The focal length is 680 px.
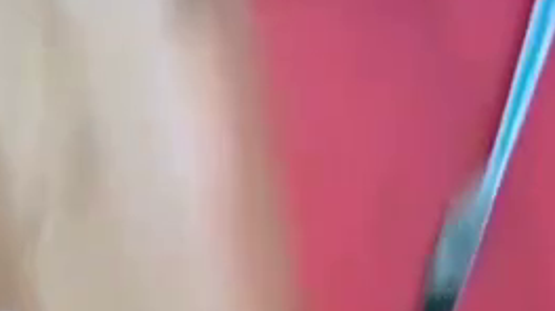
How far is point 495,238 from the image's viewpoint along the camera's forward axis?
0.35m

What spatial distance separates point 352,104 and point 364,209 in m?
0.05

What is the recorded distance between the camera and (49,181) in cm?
30.4

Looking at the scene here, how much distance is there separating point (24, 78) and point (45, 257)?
83mm

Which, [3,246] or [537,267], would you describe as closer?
[3,246]

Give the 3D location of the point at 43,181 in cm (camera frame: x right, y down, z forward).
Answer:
(-10.8, 1.2, 30.3)

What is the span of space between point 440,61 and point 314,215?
0.306 feet

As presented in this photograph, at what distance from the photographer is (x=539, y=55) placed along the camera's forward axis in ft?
1.17

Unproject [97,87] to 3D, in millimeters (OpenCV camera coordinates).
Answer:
(-83, -32, 311)

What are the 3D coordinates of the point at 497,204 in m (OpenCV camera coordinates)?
(0.103, 0.025, 0.348)

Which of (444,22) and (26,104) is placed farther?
(444,22)

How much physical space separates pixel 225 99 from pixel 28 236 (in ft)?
0.37

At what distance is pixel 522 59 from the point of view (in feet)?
1.16

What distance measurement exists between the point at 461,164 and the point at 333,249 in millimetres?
73

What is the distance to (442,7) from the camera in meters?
0.35

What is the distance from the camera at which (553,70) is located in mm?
356

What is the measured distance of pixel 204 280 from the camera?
1.044 feet

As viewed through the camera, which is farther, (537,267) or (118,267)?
(537,267)

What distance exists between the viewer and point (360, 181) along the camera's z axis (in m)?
0.34

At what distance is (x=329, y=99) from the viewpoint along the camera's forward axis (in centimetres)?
33.3

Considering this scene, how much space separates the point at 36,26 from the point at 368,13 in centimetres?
15.4
